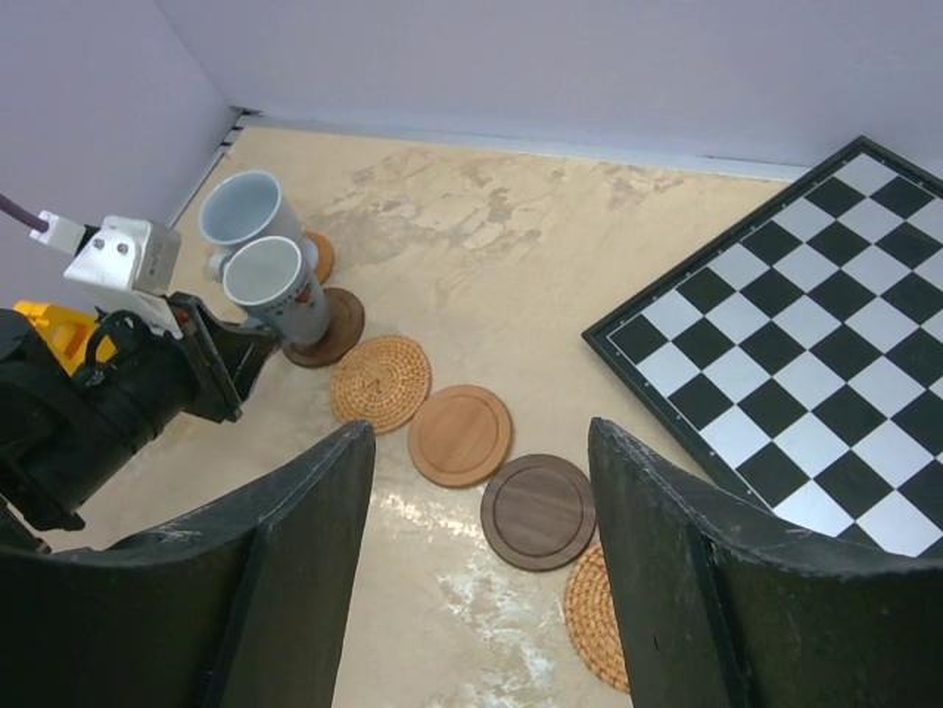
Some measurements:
How far must the arm move sideways so the gripper is aligned with the woven coaster at pixel (380, 382)? Report lengths in mm. A rough figure will do. Reply in plain English.
For the woven coaster at pixel (380, 382): 92 mm to the left.
State whether the grey-white cup at pixel (270, 280) appears left or right of the gripper. Tell me briefly.
Hmm, left.
What's the forward offset of the dark brown coaster at pixel (538, 509) from the fingertips along the tool axis? Report lengths in mm. A rough figure will do. Tell me briefly.
Approx. 116 mm.
How far sideways must you move the gripper to be aligned with the smooth wooden coaster at pixel (460, 431)? Report lengths in mm. A rough figure will do. Tell me briefly.
Close to 18 mm to the left.
How far from the camera would you say the smooth wooden coaster at pixel (460, 431) is? Report lengths in mm. A rough figure will do. Tell me briefly.
Close to 487 mm.
